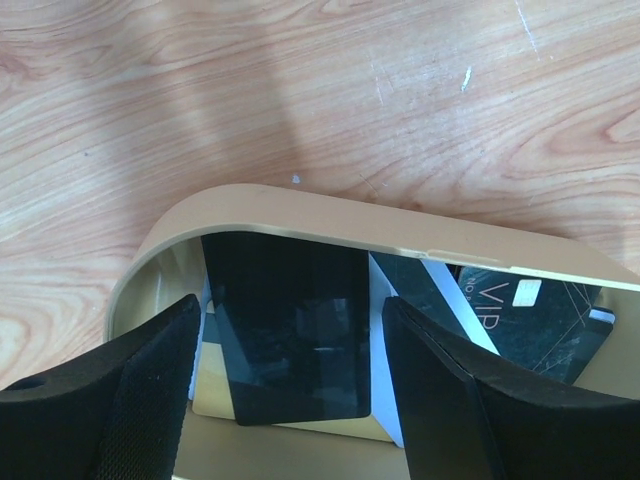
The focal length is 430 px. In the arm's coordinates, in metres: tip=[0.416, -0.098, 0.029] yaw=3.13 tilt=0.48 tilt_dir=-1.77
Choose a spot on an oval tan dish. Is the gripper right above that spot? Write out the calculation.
Oval tan dish: at (638, 367)
Going straight down, the gripper lands at: (295, 298)
Offset right in the image ~ 0.126 m
Offset up in the image ~ -0.027 m
Image right, in the arm's axes = (cos(yaw), sin(yaw)) = (cos(3.13), sin(3.13)) = (-1.000, 0.012)
Image up, in the arm's axes = (-sin(yaw), cos(yaw)) = (-0.012, -1.000)
Move = offset right * image right + offset up * image up = 0.126 * (-1.000, 0.012) + (-0.027) * (-0.012, -1.000) = (-0.126, 0.029) m
Target = tip + move = (0.416, -0.098) + (-0.126, 0.029) = (0.290, -0.069) m
Distance to move = sqrt((-0.126)**2 + 0.029**2) = 0.129 m
Lined up (within 0.02 m)? 0.129 >= 0.02, so no
